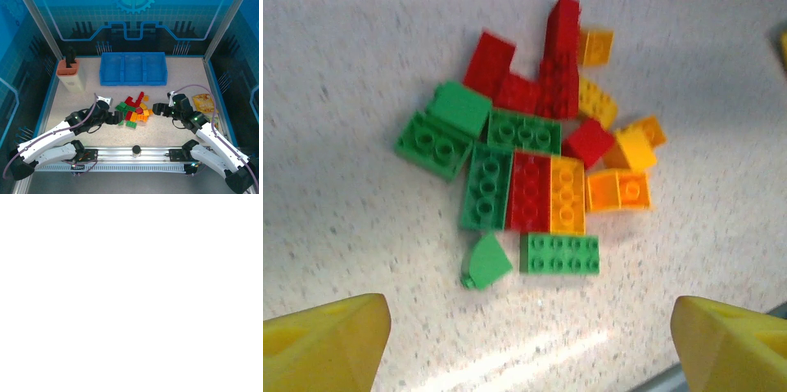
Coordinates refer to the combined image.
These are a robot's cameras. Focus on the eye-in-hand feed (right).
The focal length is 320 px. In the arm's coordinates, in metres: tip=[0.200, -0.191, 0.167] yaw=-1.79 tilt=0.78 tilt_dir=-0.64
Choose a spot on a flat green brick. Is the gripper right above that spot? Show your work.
Flat green brick: pixel (559, 253)
Spot straight below the gripper: (449, 285)
Error right in the picture ≈ 0.081 m
Error up in the picture ≈ 0.025 m
Picture right, in the arm's axes = (cos(yaw), sin(yaw)) = (cos(-1.79), sin(-1.79)) = (-0.217, -0.976)
Picture up, in the arm's axes = (-sin(yaw), cos(yaw)) = (0.976, -0.217)
Move = error right × picture right + error up × picture up = 0.081 × (-0.217, -0.976) + 0.025 × (0.976, -0.217) = (0.007, -0.084) m
Target = tip + move = (0.200, -0.191) + (0.007, -0.084) = (0.207, -0.275) m
Distance to move = √(0.007² + (-0.084)²) = 0.084 m
Lined up (within 0.02 m)? 0.084 ≥ 0.02, so no
